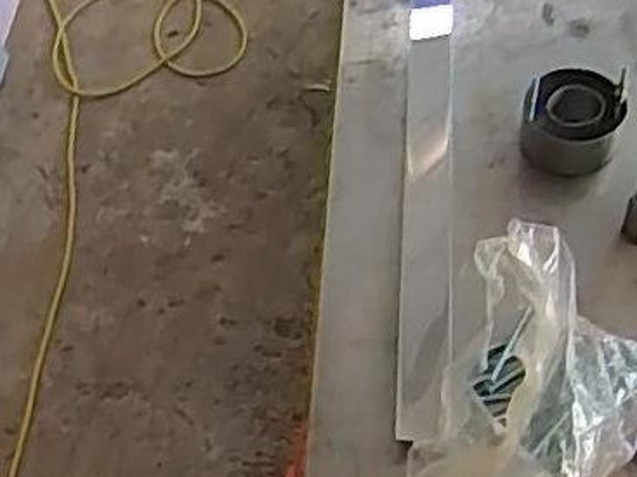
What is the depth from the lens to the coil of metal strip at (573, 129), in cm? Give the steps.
Opposite edges: (573, 67), (573, 177)
Real span parallel to the image plane ≈ 6.0 cm
Span in the image = 177 − 67 = 110 px
Focal length ≈ 990 px
Depth = focal length × real span ÷ span in the image = 990 × 6.0 ÷ 110 = 54.0 cm
